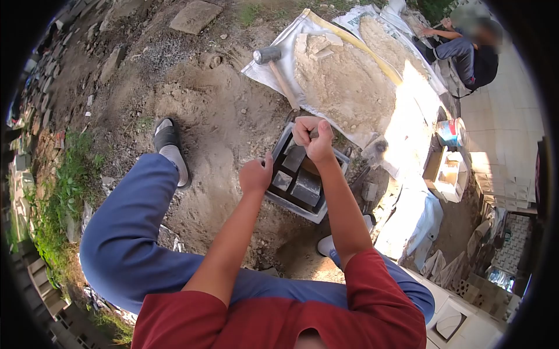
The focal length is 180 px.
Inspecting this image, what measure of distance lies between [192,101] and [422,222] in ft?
4.43

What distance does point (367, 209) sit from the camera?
2.364ft

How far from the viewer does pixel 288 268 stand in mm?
700

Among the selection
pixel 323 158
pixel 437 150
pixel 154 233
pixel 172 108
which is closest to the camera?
pixel 154 233

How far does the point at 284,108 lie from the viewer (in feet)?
2.10

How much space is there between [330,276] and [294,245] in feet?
0.89

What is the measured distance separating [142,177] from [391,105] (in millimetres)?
1000

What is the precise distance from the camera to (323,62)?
603 mm

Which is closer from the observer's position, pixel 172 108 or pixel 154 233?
pixel 154 233

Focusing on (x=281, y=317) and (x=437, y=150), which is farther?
(x=437, y=150)

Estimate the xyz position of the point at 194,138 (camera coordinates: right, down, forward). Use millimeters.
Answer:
(-304, -160, 613)

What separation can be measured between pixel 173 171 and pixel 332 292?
58.1 cm

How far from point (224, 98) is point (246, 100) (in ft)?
0.28

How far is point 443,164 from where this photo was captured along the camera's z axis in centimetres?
66.1

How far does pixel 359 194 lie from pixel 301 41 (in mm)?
703

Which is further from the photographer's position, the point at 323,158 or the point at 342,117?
the point at 342,117

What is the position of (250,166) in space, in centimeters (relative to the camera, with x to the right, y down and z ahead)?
(-7.1, -3.8, 49.4)

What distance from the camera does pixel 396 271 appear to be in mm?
401

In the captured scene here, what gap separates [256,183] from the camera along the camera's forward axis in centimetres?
48.4

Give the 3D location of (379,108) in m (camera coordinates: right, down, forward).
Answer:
(0.477, -0.335, 0.680)

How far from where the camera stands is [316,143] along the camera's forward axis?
315 mm

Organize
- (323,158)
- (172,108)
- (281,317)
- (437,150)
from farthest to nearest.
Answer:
(437,150) → (172,108) → (323,158) → (281,317)

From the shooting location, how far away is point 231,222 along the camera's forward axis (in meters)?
0.37
